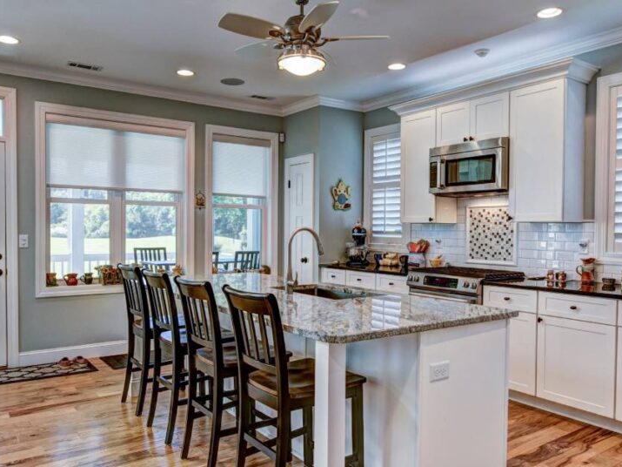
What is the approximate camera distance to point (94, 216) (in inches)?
203

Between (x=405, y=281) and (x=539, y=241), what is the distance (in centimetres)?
122

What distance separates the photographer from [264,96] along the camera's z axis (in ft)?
18.9

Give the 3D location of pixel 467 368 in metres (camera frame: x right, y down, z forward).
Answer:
(0.73, 0.63, 2.39)

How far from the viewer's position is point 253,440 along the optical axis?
8.13 feet

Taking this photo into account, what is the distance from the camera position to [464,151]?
4.55 meters

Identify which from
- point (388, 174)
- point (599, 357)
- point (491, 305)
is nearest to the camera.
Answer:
point (599, 357)

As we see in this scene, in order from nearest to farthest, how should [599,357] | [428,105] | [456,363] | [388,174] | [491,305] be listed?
[456,363], [599,357], [491,305], [428,105], [388,174]

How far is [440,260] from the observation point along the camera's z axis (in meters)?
5.12

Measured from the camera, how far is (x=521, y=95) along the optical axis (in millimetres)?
4146

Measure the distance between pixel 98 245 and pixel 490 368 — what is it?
4.12 metres

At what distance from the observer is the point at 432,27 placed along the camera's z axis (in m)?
3.74

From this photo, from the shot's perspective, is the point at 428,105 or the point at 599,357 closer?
the point at 599,357

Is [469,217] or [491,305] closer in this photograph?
[491,305]

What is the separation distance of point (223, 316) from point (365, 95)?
3.27 meters

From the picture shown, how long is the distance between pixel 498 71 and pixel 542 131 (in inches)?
37.6

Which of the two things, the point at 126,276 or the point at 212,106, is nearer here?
the point at 126,276

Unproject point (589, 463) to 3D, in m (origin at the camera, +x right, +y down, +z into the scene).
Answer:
(1.61, 1.33, 2.98)

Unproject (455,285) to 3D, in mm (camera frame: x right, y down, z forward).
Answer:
(1201, 431, 4256)

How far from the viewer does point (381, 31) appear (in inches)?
152

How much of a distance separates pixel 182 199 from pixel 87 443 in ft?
10.0

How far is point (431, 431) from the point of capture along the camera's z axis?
226 cm

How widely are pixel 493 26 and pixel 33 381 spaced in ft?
15.3
